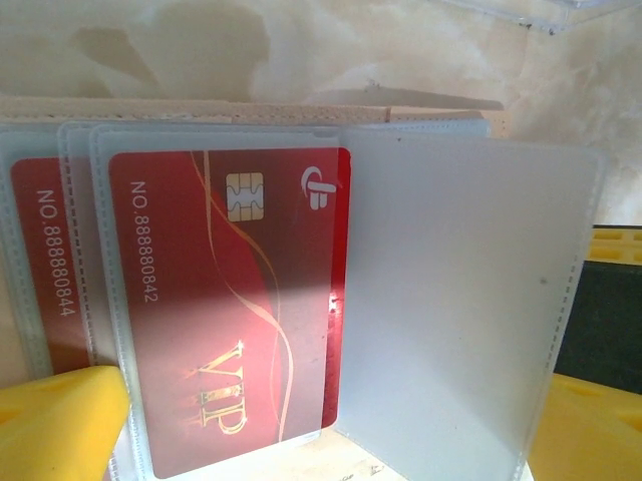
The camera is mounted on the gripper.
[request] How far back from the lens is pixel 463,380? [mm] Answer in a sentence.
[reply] The estimated depth of pixel 463,380 from the camera is 86 mm.
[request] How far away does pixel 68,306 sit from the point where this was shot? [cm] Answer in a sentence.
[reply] Measured from the camera, pixel 68,306 is 8.3 cm away.
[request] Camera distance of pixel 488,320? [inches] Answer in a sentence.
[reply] The estimated depth of pixel 488,320 from the camera is 3.1 in.
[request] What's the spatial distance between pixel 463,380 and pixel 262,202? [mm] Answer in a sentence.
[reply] The distance separating pixel 463,380 and pixel 262,202 is roughly 60 mm.
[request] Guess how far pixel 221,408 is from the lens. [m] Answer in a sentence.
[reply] The camera is separated from pixel 221,408 by 0.104 m.
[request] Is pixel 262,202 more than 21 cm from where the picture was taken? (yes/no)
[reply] no
